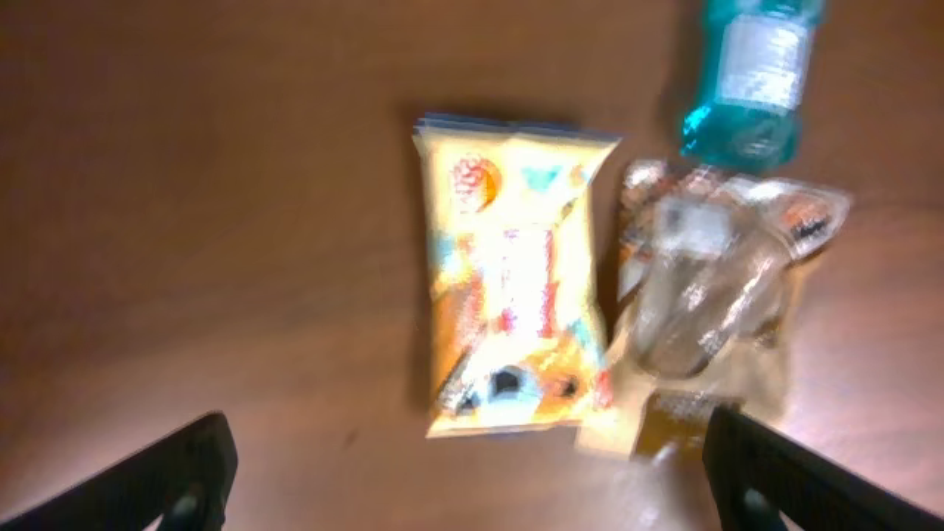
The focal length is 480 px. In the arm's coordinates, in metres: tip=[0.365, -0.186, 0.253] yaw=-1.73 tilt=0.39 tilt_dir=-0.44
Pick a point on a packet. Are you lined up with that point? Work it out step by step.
Packet: pixel (509, 171)
Going straight down, the gripper lands at: (430, 284)
Error right in the picture: about 0.051 m
Error up in the picture: about 0.079 m
Picture right, in the arm's axes = (cos(yaw), sin(yaw)) = (cos(-1.73), sin(-1.73)) = (-0.159, -0.987)
Picture up, in the arm's axes = (-sin(yaw), cos(yaw)) = (0.987, -0.159)
Move = error right * picture right + error up * picture up = 0.051 * (-0.159, -0.987) + 0.079 * (0.987, -0.159) = (0.070, -0.063) m
New position = tip + move = (0.365, -0.186) + (0.070, -0.063) = (0.435, -0.249) m
Distance to move = sqrt(0.070^2 + (-0.063)^2) = 0.094 m
Lined up (within 0.02 m)? 0.094 >= 0.02, so no
